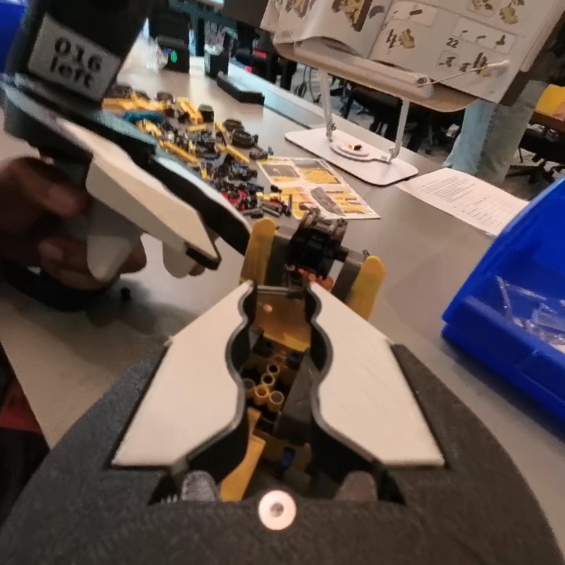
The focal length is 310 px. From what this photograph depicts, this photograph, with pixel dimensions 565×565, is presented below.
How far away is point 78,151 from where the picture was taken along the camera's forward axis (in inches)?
5.28

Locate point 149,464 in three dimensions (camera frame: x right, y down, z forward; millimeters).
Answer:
(-27, 37, 59)

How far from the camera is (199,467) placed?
6.0cm

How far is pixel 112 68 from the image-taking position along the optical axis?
0.205m

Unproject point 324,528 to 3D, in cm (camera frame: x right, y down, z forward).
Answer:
(0.7, 4.0, 4.6)

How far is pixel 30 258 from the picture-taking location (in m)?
0.208

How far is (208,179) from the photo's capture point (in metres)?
0.412

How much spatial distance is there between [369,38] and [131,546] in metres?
0.561

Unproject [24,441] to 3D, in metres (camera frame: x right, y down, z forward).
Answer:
(-0.217, 0.135, 0.247)

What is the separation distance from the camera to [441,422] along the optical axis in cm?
6.8

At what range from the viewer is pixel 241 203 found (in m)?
0.381

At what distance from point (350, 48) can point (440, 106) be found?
0.144 m

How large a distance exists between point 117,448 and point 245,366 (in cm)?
9.9

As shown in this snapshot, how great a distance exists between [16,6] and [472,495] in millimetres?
754

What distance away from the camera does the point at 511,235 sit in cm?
26.1

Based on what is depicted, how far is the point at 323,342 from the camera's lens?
0.328 ft

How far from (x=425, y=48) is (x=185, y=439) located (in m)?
0.520

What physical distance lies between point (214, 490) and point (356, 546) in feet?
0.089
